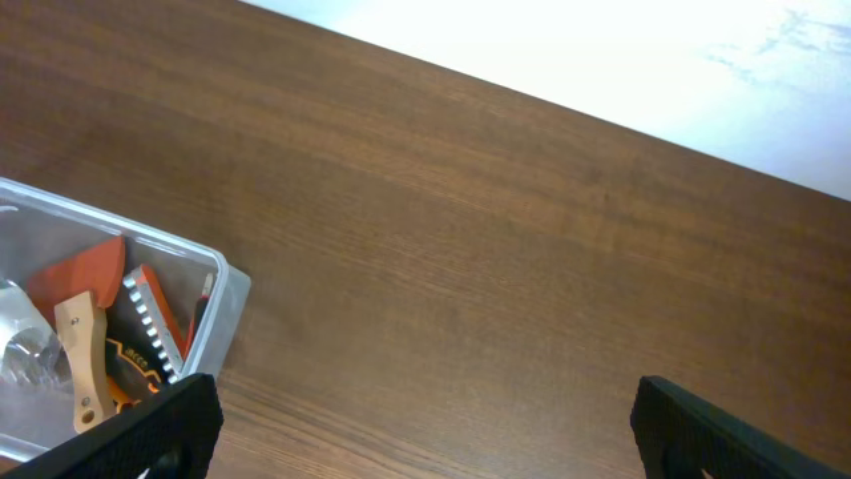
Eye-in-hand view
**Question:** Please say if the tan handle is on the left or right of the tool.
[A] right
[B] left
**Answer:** B

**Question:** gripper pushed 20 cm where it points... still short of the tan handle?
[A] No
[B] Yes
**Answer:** B

